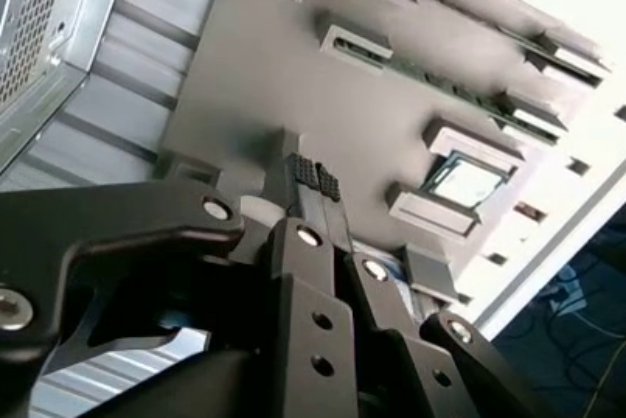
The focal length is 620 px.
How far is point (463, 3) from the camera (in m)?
0.320
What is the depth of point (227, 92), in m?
0.358
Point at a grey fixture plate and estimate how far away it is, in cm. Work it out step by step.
Pixel: (260, 80)
Opposite edges: (208, 18), (545, 155)
Size in the image = sqrt((545 - 208)**2 + (155 - 18)**2) = 364 px
Physical size ~ 21.4 cm
Depth = focal length * physical size / size in the image = 620 * 21.4 / 364 = 36.5 cm
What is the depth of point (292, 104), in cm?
35.9
